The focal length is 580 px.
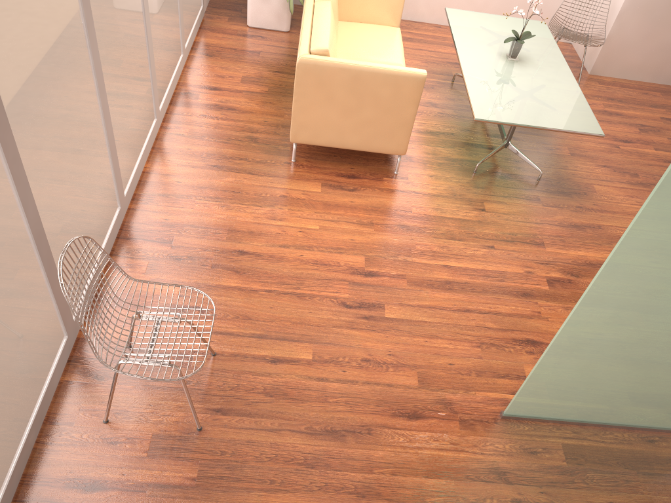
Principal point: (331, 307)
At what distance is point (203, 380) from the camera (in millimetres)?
2983

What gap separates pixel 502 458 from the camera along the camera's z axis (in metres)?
2.90

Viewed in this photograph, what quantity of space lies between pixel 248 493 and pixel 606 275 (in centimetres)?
178

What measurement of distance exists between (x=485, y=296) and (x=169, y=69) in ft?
9.81

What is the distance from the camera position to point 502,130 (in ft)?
15.5

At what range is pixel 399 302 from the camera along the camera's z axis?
11.5 feet

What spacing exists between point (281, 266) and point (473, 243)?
1352 mm

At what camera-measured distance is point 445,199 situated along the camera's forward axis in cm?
425

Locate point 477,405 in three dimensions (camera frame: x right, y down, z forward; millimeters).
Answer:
(781, 522, 3095)

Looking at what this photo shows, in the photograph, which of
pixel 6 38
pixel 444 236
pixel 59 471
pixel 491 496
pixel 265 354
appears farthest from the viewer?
pixel 444 236

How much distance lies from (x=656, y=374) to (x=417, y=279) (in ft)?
4.75

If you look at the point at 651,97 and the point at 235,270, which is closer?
the point at 235,270

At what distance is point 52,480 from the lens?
8.36 feet

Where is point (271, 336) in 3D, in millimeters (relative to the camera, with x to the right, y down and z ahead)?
(-332, 163, 3221)

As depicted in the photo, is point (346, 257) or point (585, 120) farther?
point (585, 120)

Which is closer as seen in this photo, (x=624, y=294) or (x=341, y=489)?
(x=624, y=294)

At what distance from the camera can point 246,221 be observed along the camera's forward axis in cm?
382

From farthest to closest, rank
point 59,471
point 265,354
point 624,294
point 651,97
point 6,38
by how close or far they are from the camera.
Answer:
point 651,97, point 265,354, point 59,471, point 624,294, point 6,38

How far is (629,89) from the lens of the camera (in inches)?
230

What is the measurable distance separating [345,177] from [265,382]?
1897mm

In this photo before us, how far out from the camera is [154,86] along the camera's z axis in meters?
4.11

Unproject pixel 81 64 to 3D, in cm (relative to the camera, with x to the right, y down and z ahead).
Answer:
(-119, -116, 276)

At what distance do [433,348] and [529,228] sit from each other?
142cm
